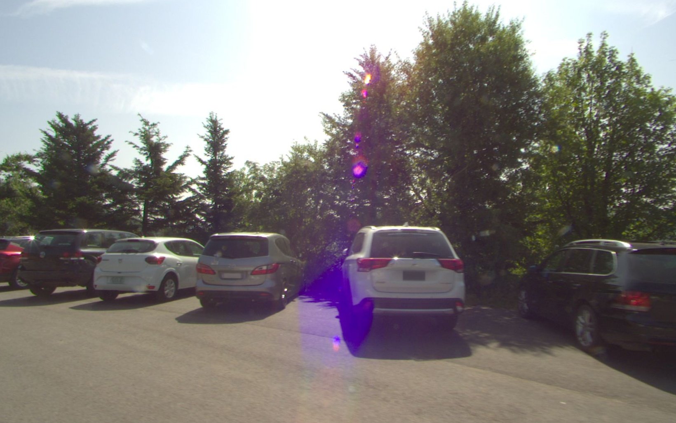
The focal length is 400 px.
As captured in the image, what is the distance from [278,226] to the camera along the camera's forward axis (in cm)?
1508

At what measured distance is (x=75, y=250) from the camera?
10034mm

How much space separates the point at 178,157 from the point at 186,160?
58cm

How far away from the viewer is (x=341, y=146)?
15092mm

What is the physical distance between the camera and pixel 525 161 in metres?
12.4

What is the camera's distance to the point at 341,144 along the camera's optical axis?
15.4m

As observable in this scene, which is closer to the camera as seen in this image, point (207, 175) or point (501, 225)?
point (501, 225)

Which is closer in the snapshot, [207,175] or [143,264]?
[143,264]

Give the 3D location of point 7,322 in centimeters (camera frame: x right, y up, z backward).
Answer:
(-574, -185, -704)

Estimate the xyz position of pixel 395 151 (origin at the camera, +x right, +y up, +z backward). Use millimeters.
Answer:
(2249, 2224, -15730)

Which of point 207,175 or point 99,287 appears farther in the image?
point 207,175

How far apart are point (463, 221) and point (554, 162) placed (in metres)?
4.01

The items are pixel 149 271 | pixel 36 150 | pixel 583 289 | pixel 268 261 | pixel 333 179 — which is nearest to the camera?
pixel 583 289

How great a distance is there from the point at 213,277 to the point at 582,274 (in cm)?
637

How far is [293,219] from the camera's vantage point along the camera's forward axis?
51.8 ft

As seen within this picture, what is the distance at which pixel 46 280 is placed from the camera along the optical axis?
987 cm

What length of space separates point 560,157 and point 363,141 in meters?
6.72

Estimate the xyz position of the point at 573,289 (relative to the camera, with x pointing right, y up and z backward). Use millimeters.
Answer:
(3416, -1091, -5790)

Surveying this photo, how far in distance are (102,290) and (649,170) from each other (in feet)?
55.6

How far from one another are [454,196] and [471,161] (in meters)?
1.12

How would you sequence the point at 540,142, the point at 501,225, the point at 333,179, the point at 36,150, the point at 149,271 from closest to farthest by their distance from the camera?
the point at 149,271, the point at 501,225, the point at 540,142, the point at 333,179, the point at 36,150

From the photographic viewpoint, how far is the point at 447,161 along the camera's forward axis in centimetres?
1323

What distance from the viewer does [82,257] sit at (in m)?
9.99
